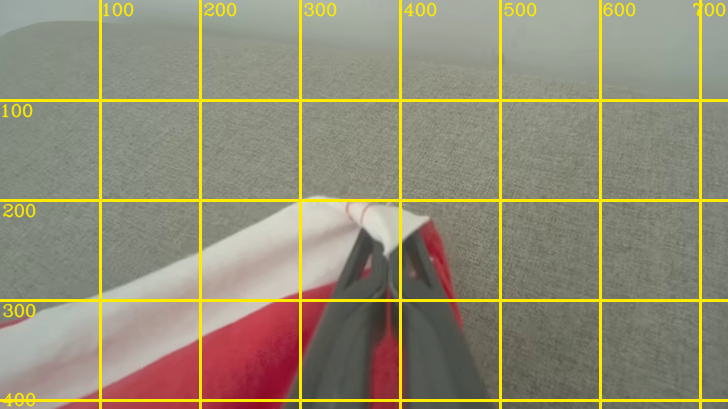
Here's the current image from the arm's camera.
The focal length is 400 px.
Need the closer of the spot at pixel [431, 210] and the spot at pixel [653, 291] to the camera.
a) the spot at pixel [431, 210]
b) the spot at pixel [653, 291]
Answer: b
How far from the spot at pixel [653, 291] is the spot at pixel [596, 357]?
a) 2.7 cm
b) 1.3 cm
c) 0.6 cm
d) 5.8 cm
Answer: a
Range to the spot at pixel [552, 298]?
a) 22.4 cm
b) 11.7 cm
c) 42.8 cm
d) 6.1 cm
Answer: b
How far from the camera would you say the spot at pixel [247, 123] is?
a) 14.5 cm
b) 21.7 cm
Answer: b
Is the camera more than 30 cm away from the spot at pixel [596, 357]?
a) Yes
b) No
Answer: b
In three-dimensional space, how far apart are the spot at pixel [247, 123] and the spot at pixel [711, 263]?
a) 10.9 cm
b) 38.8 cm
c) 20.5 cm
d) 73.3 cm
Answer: c
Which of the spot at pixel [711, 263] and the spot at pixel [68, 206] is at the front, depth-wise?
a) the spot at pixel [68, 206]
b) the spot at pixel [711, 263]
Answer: b
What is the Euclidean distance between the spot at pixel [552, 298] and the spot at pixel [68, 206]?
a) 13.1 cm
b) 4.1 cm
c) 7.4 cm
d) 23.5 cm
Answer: d
